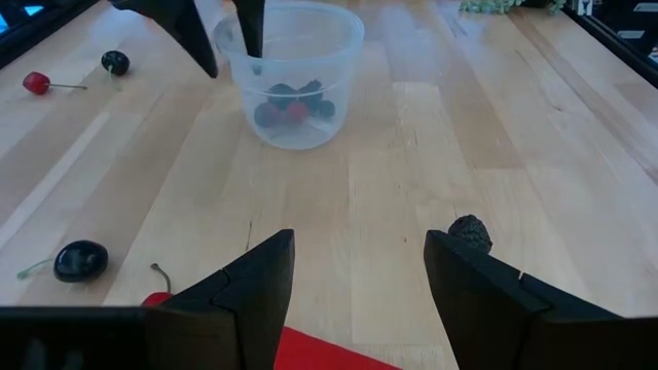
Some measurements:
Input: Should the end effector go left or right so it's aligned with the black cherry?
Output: Left.
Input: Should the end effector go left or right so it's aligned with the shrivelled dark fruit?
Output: Right.
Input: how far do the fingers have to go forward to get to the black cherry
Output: 60 mm.
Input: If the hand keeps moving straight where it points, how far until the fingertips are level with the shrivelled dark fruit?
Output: 84 mm.
